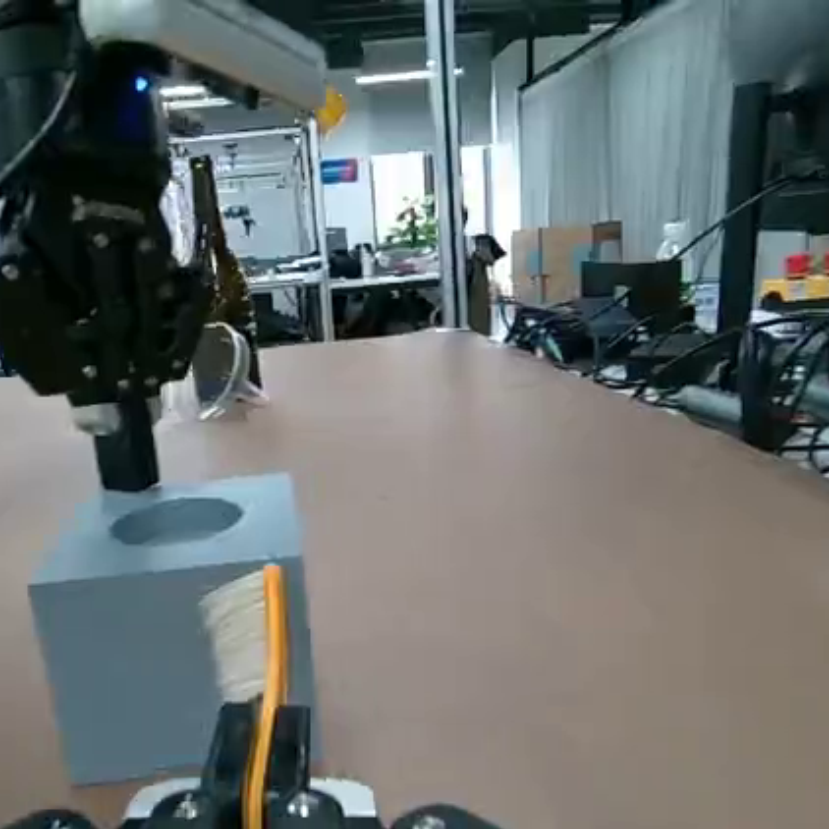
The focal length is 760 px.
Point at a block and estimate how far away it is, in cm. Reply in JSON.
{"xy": [128, 570], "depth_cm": 24.3}
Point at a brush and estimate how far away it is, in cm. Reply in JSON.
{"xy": [246, 613], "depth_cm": 20.3}
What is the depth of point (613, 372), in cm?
91.9
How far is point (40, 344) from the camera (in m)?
0.283
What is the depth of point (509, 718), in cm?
28.5
